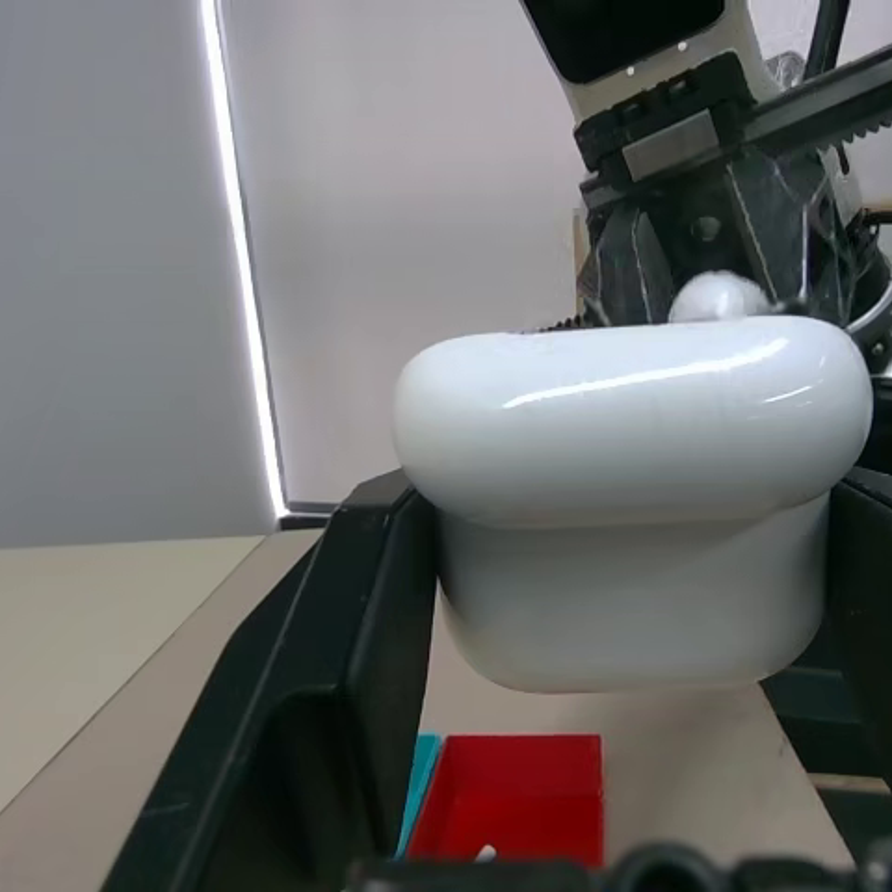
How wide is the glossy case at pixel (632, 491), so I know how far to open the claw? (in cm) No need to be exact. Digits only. 5
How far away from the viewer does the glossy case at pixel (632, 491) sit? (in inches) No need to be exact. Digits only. 3
